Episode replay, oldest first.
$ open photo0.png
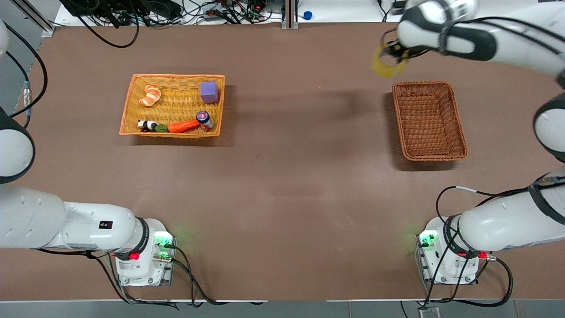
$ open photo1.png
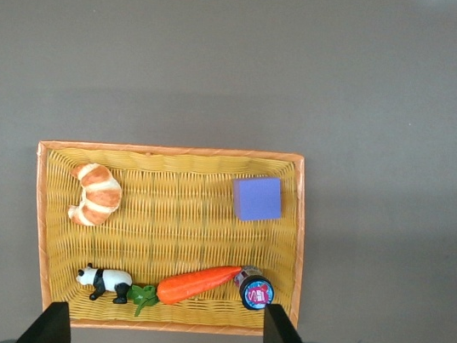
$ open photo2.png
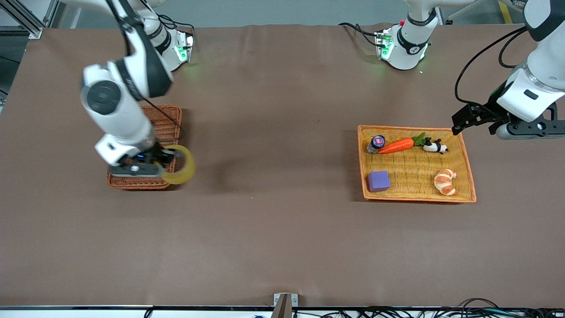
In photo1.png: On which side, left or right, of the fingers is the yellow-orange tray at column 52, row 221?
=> Easy: left.
